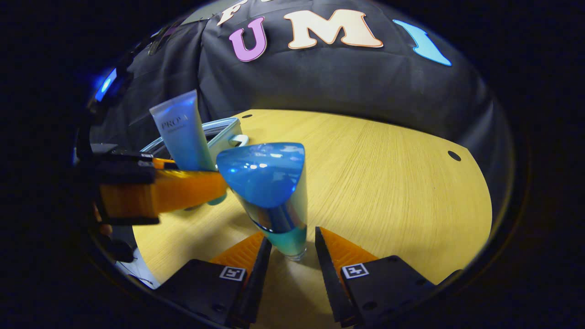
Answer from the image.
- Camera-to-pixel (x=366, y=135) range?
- 37.4 cm
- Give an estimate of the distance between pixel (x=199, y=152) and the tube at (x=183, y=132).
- 2.9 cm
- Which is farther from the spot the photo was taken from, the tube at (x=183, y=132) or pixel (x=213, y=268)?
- the tube at (x=183, y=132)
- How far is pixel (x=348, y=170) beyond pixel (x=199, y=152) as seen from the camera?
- 14.8 cm
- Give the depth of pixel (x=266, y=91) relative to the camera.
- 63.4 cm
